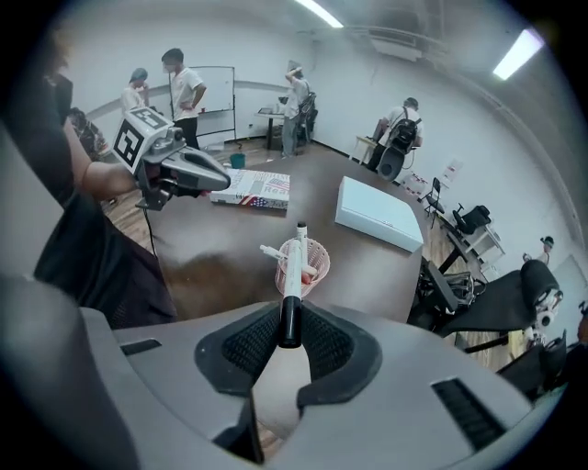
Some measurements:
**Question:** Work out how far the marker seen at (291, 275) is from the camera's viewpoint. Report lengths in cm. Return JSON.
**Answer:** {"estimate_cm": 13.2}

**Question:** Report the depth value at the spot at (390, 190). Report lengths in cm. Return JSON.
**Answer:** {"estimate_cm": 72.6}

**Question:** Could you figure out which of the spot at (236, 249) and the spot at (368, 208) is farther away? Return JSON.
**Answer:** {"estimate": "spot at (368, 208)"}

